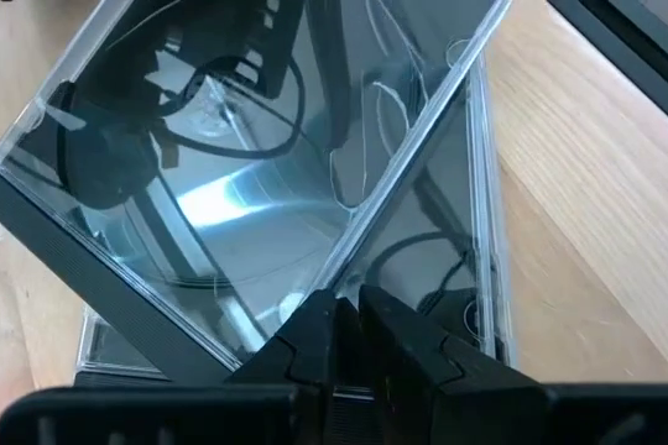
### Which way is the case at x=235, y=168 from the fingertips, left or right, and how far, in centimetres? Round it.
Left by 3 cm.

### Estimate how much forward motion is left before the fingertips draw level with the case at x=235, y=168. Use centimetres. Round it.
Approximately 4 cm.

